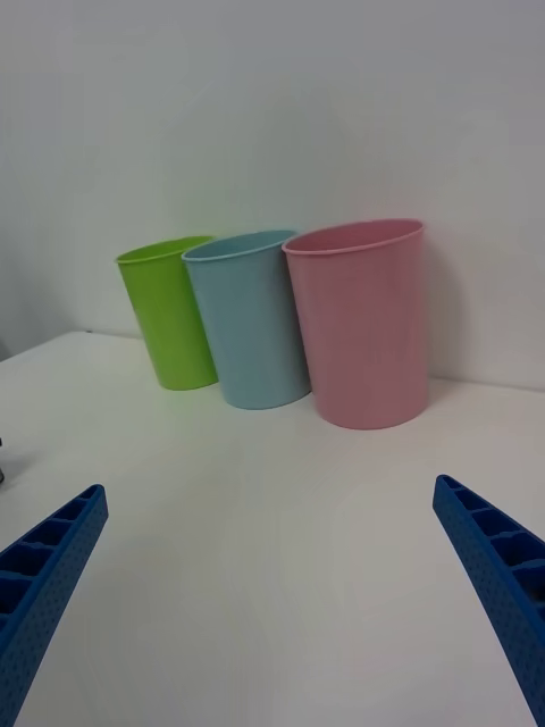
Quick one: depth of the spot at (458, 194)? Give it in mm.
Depth: 473 mm.
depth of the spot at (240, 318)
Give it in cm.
I'd say 55.9 cm.
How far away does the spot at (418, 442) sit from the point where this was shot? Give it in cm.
Roughly 49.4 cm from the viewpoint.
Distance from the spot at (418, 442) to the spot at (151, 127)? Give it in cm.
About 59.6 cm.
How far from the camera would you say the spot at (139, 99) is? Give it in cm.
Somewhere near 66.2 cm.
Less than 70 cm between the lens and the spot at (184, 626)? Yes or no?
yes
